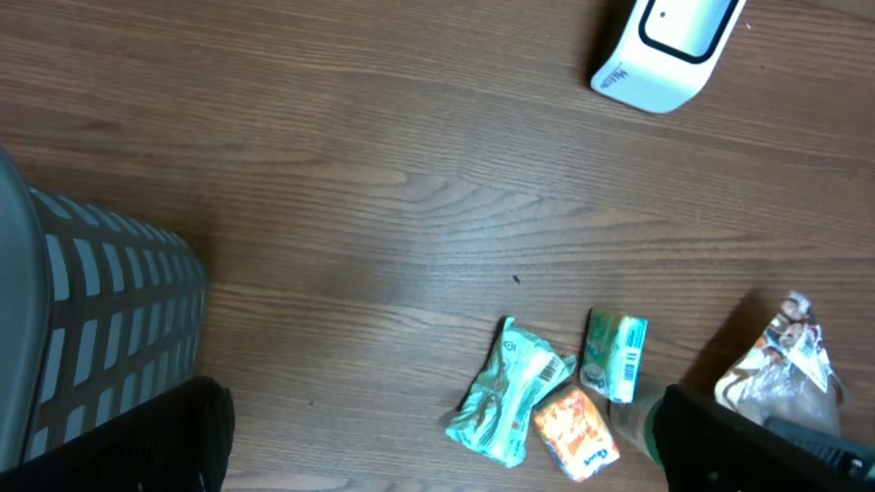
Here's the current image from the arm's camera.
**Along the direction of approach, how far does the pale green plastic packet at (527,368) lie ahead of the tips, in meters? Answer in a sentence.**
Looking down the gripper's axis, the fingertips are behind the pale green plastic packet at (527,368) by 0.238 meters.

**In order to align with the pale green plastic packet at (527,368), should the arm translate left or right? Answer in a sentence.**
To center on the pale green plastic packet at (527,368), the arm must translate right.

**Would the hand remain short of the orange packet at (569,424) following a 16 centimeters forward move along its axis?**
Yes.

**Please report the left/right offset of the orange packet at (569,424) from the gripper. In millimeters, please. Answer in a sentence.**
Compared with the fingertips, the orange packet at (569,424) sits off to the side by 119 millimeters right.

